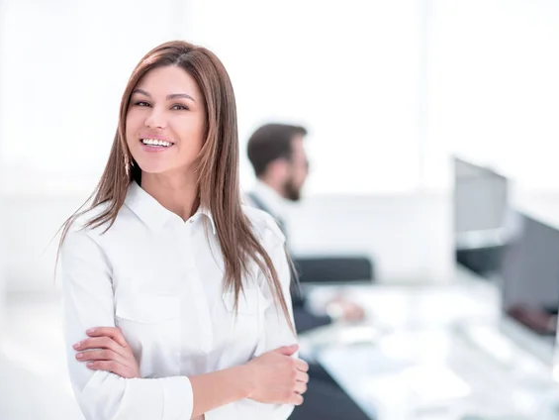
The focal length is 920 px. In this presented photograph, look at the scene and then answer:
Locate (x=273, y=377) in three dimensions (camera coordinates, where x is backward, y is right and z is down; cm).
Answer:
(-174, -1, 32)

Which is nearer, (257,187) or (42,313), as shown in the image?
(257,187)

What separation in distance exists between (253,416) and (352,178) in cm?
470

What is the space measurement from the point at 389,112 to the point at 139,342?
191 inches

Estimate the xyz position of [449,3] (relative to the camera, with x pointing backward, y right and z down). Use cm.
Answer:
(-624, 115, -140)

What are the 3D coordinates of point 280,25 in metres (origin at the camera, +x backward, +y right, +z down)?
(-6.10, 0.01, -1.22)

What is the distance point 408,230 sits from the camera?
6.41m

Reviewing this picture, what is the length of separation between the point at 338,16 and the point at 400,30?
17.4 inches

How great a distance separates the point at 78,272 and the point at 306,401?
4.36ft

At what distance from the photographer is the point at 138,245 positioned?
170 cm

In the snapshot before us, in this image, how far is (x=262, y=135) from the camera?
367 cm

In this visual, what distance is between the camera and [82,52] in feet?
19.2

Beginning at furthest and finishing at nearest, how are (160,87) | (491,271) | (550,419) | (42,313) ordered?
(42,313)
(491,271)
(550,419)
(160,87)

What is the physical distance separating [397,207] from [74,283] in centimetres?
489

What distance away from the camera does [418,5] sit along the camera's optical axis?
20.4 feet

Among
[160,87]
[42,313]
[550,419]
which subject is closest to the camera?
[160,87]

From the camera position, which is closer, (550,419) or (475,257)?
(550,419)

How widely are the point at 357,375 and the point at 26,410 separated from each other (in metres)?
1.93

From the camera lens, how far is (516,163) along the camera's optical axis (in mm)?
6401

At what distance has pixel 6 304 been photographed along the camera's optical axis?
19.0 feet

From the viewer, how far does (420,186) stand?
6.36 meters

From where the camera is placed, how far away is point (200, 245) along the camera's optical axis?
1769 mm

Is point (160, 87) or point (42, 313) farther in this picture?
point (42, 313)
